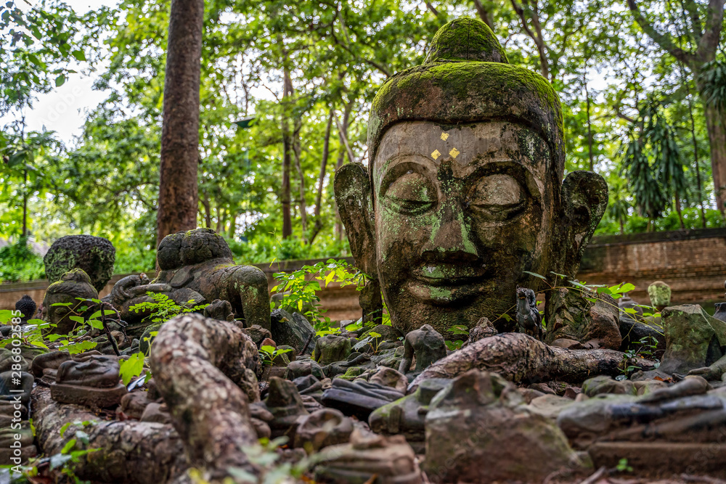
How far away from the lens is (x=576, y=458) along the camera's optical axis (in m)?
1.53

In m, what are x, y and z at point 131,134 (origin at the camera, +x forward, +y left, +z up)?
(12.00, 5.24, 2.43)

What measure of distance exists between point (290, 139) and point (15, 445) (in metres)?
10.1

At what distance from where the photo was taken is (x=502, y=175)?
116 inches

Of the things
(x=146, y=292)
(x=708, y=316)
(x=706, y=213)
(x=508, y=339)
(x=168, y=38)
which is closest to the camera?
(x=508, y=339)

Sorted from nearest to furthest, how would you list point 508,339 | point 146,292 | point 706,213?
point 508,339
point 146,292
point 706,213

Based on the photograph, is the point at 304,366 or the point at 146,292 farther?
the point at 146,292

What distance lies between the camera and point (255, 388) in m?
2.07

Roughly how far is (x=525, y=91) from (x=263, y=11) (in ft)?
27.1

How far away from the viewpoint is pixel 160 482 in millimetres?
1644

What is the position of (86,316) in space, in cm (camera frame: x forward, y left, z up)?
(366, 191, -52)

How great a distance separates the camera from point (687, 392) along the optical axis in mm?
1663

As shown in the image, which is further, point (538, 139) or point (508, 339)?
point (538, 139)

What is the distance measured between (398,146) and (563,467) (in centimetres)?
206

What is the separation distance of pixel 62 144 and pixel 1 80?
335 cm

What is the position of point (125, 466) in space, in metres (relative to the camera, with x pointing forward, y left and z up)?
(1.73, 0.78, -0.74)

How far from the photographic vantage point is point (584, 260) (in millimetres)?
6699

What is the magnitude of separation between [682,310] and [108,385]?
2758 millimetres

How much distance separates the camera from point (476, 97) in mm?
3016

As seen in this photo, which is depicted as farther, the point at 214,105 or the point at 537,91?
the point at 214,105

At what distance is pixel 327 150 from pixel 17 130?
675cm

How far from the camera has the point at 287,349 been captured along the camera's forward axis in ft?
8.82

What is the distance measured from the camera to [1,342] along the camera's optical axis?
2945mm
